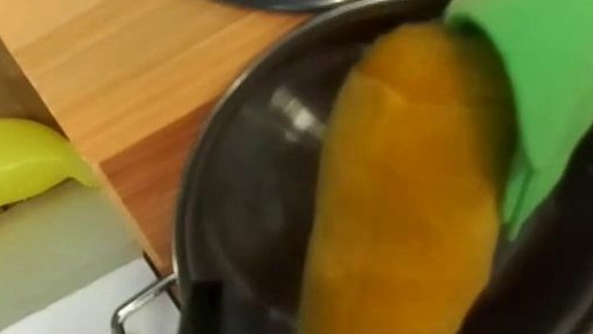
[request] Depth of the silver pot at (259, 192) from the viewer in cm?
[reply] Close to 18.9 centimetres.
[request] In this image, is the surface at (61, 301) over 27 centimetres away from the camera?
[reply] no
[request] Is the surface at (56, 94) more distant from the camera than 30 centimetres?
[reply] no
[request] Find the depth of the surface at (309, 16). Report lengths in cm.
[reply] The surface at (309, 16) sits about 18.6 centimetres away.
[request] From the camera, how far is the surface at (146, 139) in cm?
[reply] Estimated at 19.2 centimetres.
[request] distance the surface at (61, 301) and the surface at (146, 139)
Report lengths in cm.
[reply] Around 4.8 centimetres.
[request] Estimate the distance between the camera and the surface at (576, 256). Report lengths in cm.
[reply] Approximately 18.8 centimetres.
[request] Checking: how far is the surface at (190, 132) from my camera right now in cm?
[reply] It's roughly 19.3 centimetres from the lens.
